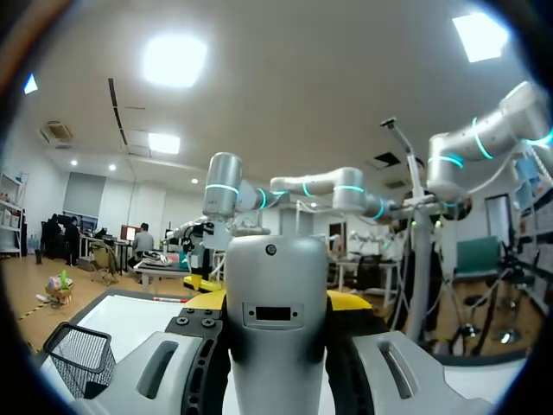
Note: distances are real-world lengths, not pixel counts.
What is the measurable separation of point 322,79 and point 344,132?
1032 mm

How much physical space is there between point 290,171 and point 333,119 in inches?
70.67

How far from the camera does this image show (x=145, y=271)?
1070 mm

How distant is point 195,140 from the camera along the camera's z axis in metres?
2.68

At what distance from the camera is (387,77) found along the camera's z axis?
49.37 inches

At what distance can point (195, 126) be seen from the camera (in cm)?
231.0

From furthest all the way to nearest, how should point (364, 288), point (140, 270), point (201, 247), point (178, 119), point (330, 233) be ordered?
point (330, 233), point (364, 288), point (178, 119), point (140, 270), point (201, 247)

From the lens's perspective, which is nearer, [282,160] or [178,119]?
[178,119]

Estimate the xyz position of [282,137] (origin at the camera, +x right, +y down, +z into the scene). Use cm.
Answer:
(1.6, -119.1, 266.6)

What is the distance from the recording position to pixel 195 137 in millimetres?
2600

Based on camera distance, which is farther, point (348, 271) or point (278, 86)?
point (348, 271)

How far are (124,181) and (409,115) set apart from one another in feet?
20.38

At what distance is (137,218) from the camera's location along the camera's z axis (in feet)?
11.87

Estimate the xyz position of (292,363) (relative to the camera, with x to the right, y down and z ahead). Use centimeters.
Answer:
(0.5, 6.8, 6.3)

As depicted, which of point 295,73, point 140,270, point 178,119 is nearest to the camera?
point 140,270

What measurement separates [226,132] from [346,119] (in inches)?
69.65

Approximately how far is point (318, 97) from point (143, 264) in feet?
8.05

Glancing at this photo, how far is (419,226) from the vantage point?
0.75 metres

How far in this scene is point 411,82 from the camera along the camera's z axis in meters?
1.19

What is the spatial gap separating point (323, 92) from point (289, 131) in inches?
35.55

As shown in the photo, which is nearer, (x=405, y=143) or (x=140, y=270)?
(x=405, y=143)

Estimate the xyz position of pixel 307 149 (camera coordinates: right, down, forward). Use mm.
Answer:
(442, -1097, 2949)

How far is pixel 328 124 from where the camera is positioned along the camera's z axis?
7.444 feet
